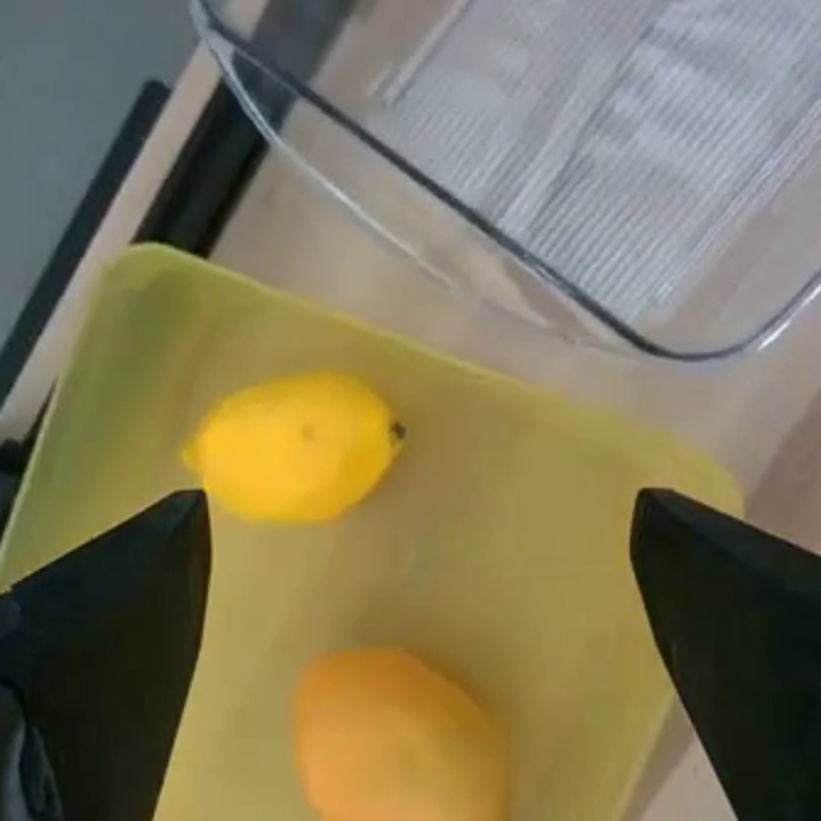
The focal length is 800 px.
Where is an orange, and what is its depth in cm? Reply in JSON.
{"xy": [398, 729], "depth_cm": 22.4}
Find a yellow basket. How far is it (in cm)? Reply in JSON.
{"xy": [109, 410], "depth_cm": 26.0}
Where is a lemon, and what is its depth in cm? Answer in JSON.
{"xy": [290, 444], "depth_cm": 23.7}
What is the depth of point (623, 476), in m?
0.26
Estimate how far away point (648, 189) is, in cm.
25.6
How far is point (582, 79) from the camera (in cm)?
26.2
